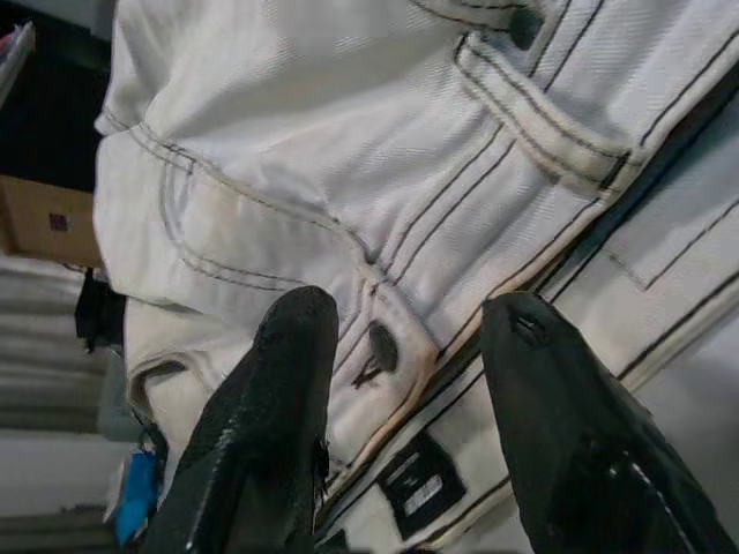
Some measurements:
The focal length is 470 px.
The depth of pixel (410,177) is 14.7cm.
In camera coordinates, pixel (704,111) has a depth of 9.2cm.
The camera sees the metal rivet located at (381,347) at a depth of 15.7cm.
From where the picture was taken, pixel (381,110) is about 13.9cm away.
